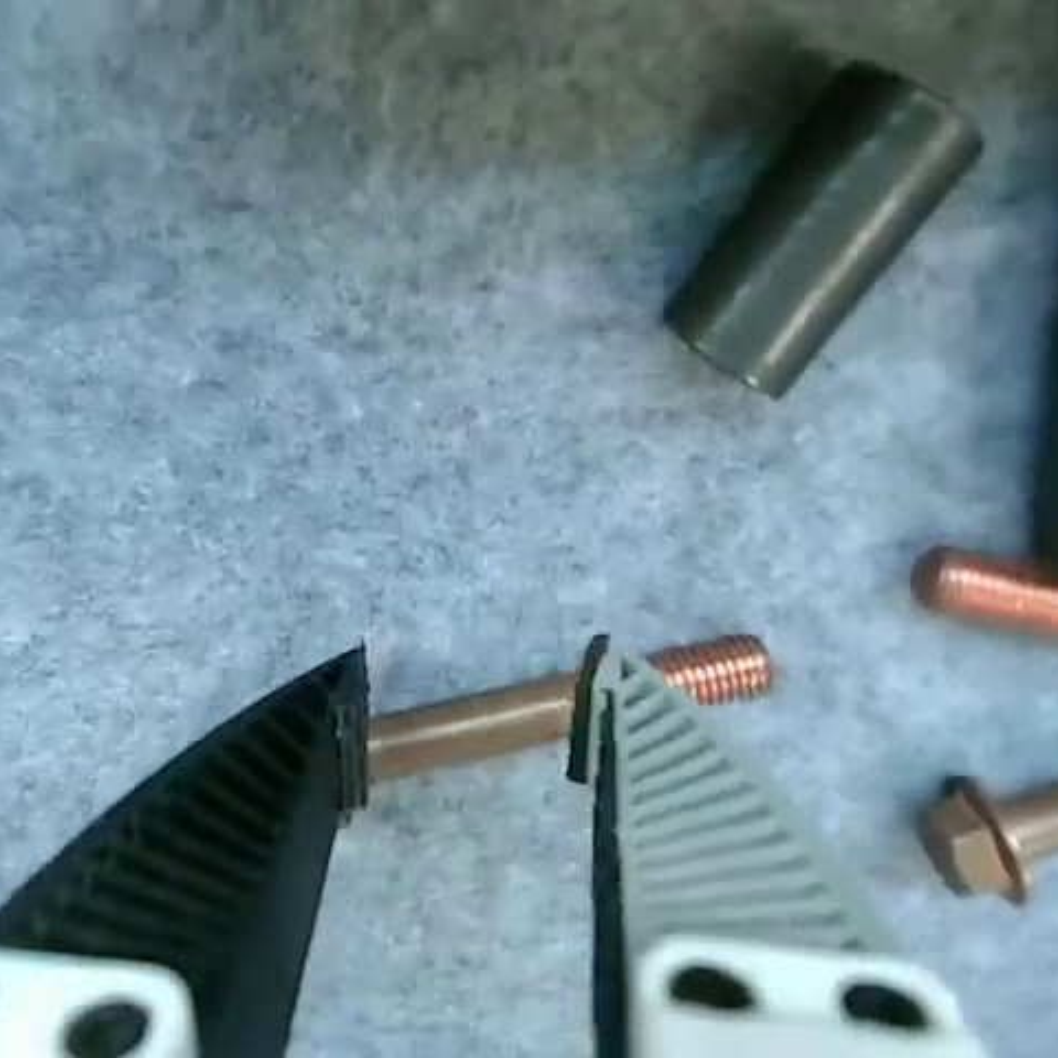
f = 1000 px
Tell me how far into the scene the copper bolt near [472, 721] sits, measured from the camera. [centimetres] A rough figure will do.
15 cm
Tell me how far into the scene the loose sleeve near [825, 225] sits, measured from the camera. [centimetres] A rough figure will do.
11 cm
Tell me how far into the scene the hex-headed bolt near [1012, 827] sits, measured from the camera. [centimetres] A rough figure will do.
15 cm
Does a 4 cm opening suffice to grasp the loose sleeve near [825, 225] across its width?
Yes
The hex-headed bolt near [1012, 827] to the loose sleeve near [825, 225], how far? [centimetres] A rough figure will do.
10 cm
